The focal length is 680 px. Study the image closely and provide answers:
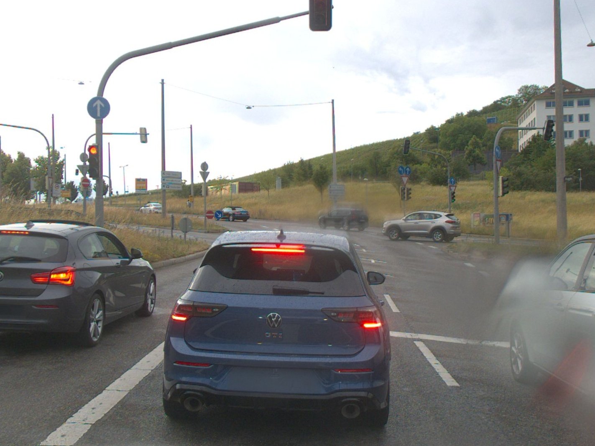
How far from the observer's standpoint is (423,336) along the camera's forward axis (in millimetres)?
9767

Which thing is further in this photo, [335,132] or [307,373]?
[335,132]

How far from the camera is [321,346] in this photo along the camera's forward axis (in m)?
4.65

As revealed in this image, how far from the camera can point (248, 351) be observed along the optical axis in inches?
184

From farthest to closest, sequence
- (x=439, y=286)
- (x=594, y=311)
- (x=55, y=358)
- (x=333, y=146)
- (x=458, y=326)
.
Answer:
(x=333, y=146), (x=439, y=286), (x=458, y=326), (x=55, y=358), (x=594, y=311)

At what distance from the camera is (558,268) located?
651cm

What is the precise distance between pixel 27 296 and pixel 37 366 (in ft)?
2.60

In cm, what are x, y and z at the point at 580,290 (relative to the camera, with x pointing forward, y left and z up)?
(580, -242, -55)

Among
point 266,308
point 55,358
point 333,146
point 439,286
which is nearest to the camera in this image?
point 266,308

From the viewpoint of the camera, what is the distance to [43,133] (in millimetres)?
41552

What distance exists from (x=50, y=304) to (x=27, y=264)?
20.1 inches

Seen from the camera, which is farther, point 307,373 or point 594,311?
point 594,311

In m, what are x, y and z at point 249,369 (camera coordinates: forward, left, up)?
(4.58, 0.32, -0.95)

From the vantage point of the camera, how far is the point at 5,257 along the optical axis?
7.54 m

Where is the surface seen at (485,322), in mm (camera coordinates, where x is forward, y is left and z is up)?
(11414, -3167, -1600)

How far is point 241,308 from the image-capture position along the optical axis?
4.68 metres

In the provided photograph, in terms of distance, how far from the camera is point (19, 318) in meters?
7.35

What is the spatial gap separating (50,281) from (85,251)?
1.97ft

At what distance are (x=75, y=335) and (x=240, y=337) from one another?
11.3 feet

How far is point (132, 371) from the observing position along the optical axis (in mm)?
6876

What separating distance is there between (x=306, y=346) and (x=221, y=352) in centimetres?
59

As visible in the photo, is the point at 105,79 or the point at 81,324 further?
the point at 105,79

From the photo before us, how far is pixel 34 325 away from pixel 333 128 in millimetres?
61900
